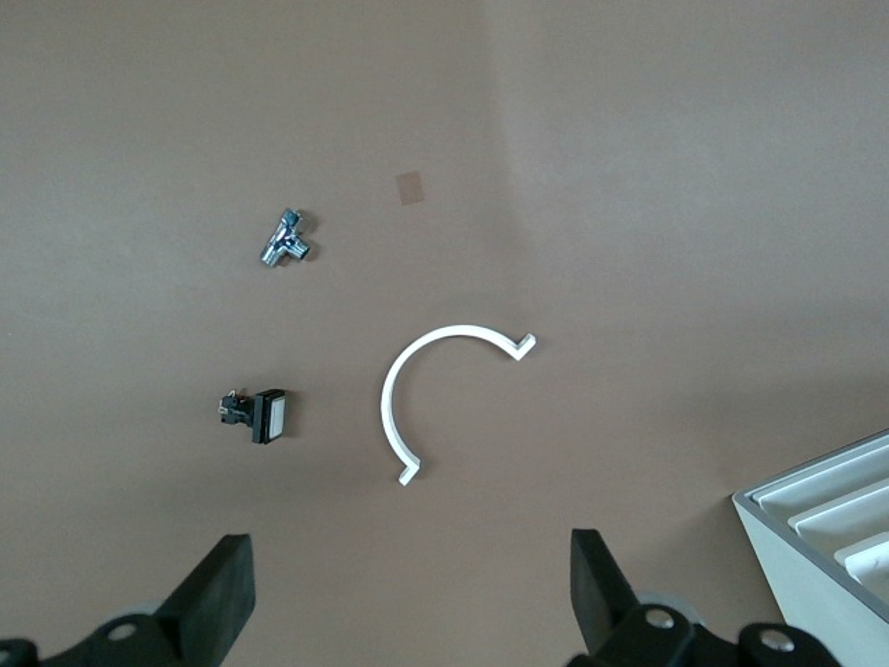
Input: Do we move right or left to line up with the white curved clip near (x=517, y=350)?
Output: right
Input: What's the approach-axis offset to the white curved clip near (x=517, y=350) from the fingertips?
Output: 370 mm
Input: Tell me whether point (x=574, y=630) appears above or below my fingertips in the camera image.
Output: below
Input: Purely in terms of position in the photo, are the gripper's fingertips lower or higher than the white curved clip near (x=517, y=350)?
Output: lower
